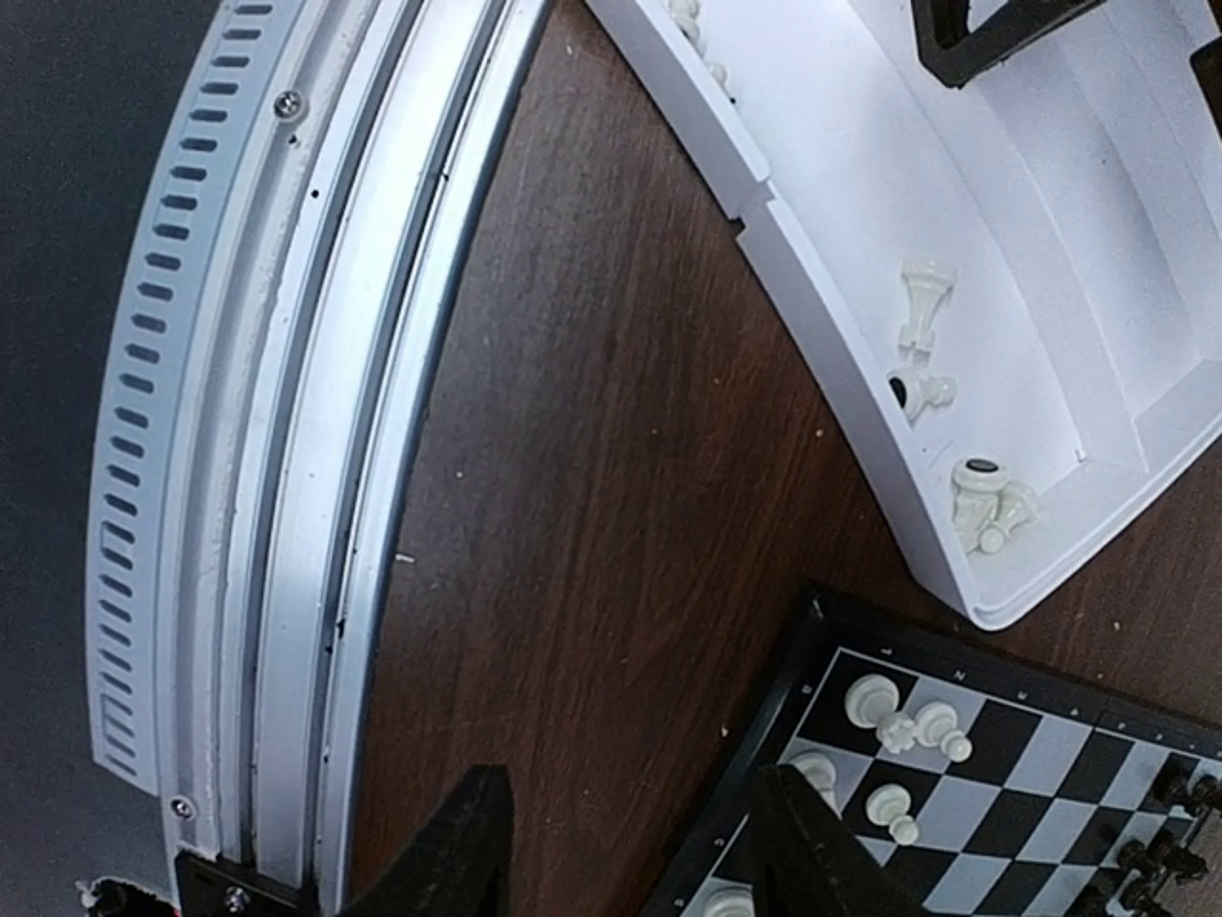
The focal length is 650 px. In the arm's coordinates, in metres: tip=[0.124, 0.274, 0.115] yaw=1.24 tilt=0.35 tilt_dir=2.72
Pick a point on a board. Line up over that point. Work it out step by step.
Board: at (1024, 822)
Spot straight below the gripper: (618, 607)
Error right in the picture ≈ 0.158 m
Error up in the picture ≈ -0.100 m
Picture right, in the arm's axes = (cos(yaw), sin(yaw)) = (cos(1.24), sin(1.24)) = (0.325, 0.946)
Picture up, in the arm's axes = (-sin(yaw), cos(yaw)) = (-0.946, 0.325)
Move = error right · picture right + error up · picture up = 0.158 · (0.325, 0.946) + (-0.100) · (-0.946, 0.325) = (0.146, 0.117) m
New position = tip + move = (0.124, 0.274) + (0.146, 0.117) = (0.270, 0.391) m
Length of the move = √(0.146² + 0.117²) = 0.187 m
Lined up before moving (within 0.02 m)? 0.187 ≥ 0.02, so no
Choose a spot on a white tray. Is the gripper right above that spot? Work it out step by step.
White tray: at (1062, 180)
Spot straight below the gripper: (618, 607)
Error right in the picture ≈ 0.162 m
Error up in the picture ≈ 0.143 m
Picture right, in the arm's axes = (cos(yaw), sin(yaw)) = (cos(1.24), sin(1.24)) = (0.325, 0.946)
Picture up, in the arm's axes = (-sin(yaw), cos(yaw)) = (-0.946, 0.325)
Move = error right · picture right + error up · picture up = 0.162 · (0.325, 0.946) + 0.143 · (-0.946, 0.325) = (-0.083, 0.200) m
New position = tip + move = (0.124, 0.274) + (-0.083, 0.200) = (0.041, 0.474) m
Length of the move = √((-0.083)² + 0.200²) = 0.217 m
Lined up (within 0.02 m)? 0.217 ≥ 0.02, so no
